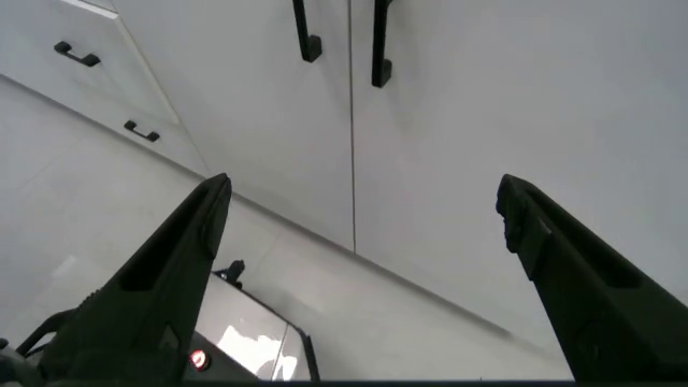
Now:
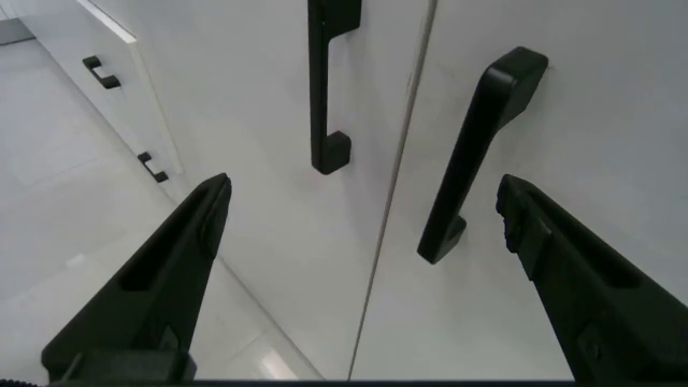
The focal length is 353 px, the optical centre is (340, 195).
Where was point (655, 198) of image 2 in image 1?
[447, 18]
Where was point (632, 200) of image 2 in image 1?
[441, 22]
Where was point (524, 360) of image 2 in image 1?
[434, 126]
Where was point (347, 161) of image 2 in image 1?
[321, 52]
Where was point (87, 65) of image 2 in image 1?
[59, 50]
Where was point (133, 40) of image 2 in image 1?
[116, 15]
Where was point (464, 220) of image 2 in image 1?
[390, 61]
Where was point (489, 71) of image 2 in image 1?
out of view
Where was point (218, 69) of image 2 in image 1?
[214, 19]
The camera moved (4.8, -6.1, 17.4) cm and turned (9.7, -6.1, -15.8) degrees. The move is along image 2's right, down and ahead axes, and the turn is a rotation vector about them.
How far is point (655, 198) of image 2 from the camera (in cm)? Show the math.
In image 1: (447, 18)
Lens distortion: small
Corrected for the turn = (447, 18) rotated by (-9.7, 6.1, 15.8) degrees = (517, 120)
Parallax in x = 517 - 655 = -138 px
Pixels from centre = 517 - 340 = 177 px
Depth = (focal length * move right - pixels from centre * move ahead) / parallax = (353 * 4.8 - 177 * 17.4) / (-138) = (1694.4 - 3079.8) / (-138) = -1385.4 / (-138) = 10.0 cm
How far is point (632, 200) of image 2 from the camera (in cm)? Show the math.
In image 1: (441, 22)
Lens distortion: small
Corrected for the turn = (441, 22) rotated by (-9.7, 6.1, 15.8) degrees = (511, 122)
Parallax in x = 511 - 632 = -121 px
Pixels from centre = 511 - 340 = 171 px
Depth = (focal length * move right - pixels from centre * move ahead) / parallax = (353 * 4.8 - 171 * 17.4) / (-121) = (1694.4 - 2975.4) / (-121) = -1281 / (-121) = 10.6 cm
